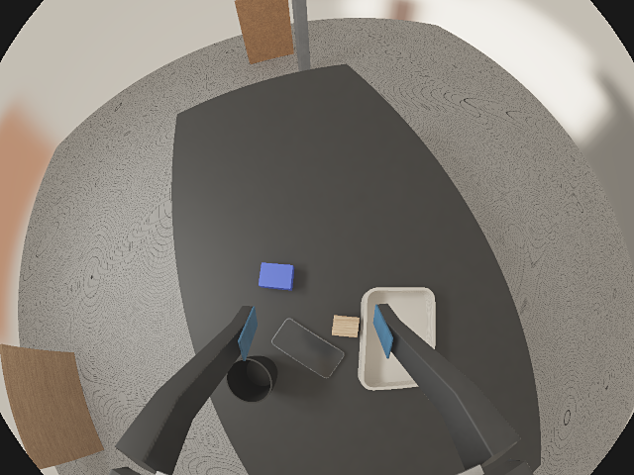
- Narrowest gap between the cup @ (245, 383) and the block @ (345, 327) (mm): 132
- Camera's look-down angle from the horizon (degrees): 69
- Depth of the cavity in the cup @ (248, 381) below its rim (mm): 88
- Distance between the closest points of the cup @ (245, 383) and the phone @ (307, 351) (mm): 31
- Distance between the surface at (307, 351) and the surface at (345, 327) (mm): 96
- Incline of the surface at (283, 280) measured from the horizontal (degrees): 0
